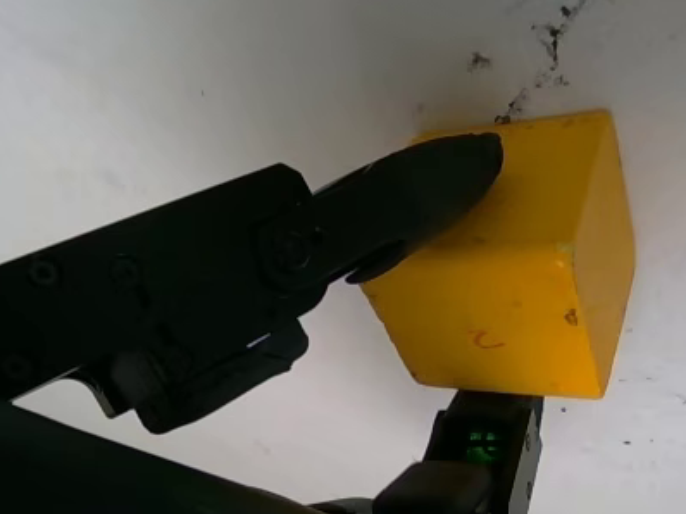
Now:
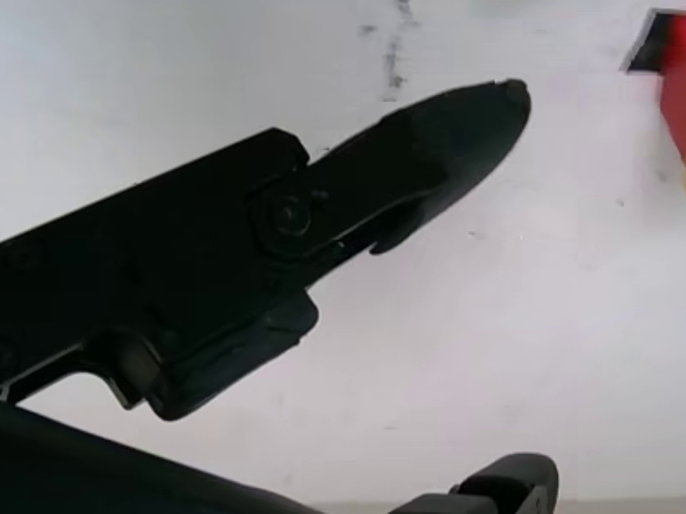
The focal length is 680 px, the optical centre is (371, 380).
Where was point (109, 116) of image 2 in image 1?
[54, 62]
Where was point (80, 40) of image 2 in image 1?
out of view
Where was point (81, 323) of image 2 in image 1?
on the gripper
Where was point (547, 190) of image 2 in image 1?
out of view
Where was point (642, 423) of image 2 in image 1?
out of view
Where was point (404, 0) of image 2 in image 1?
[547, 40]
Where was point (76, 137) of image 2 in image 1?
[14, 75]
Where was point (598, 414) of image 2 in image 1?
out of view
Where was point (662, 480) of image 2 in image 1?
out of view
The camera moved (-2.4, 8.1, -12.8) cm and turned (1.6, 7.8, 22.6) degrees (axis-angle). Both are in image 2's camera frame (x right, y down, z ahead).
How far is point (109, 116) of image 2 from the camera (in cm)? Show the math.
Same point in image 1: (54, 62)
Lens distortion: small
Corrected for the turn = (54, 62) rotated by (-1.6, -7.8, -22.6) degrees = (-167, 233)
Shift in x = -167 - 109 = -276 px
Pixels from centre = -167 - 371 = -538 px
Depth = (focal length · move right - pixels from centre · move ahead) / shift = (680 · (-2.4) - (-538) · (-12.8)) / (-276) = (-1632 - 6886.4) / (-276) = -8518.4 / (-276) = 30.9 cm
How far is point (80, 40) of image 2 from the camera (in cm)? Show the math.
Same point in image 1: out of view, so can't triangulate
Estimated depth ≈ 27.7 cm
